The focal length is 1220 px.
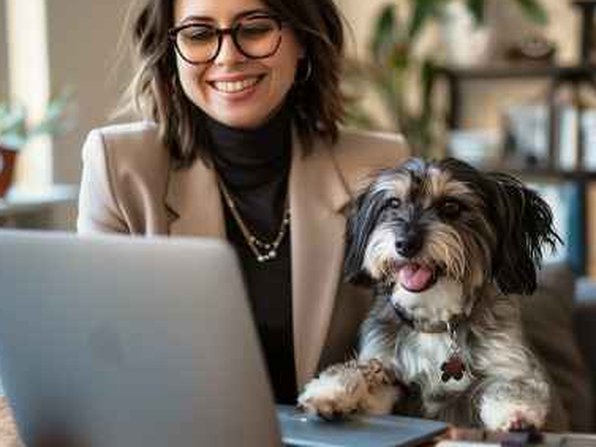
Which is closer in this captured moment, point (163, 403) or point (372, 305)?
point (163, 403)

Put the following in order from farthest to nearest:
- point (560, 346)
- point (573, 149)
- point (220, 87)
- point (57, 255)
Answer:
point (573, 149) > point (560, 346) > point (220, 87) > point (57, 255)

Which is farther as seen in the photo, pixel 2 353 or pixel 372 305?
pixel 372 305

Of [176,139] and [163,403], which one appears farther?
[176,139]

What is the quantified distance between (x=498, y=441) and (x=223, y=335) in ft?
1.16

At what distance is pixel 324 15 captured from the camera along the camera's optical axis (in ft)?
6.19

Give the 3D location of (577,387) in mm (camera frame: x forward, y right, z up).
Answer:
(2196, 493, -289)

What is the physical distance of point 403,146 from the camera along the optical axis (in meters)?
1.96

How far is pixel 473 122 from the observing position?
5.41 m

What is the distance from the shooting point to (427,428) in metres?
1.29

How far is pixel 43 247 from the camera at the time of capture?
1.08 m

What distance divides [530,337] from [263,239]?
1.93ft

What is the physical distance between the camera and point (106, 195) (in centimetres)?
181

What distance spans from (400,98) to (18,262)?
4.07 m

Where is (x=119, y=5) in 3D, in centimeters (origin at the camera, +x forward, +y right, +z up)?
(430, -64, 78)

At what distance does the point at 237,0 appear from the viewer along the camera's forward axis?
177 centimetres

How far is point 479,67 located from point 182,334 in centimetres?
411

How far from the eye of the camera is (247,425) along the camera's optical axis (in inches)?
41.6

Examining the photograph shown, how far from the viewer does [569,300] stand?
2.37 metres

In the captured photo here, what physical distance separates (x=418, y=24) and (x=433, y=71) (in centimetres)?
22

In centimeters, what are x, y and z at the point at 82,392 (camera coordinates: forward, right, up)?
(115, -20, -16)

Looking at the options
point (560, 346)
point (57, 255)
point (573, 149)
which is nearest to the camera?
point (57, 255)

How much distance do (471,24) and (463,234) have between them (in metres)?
3.55
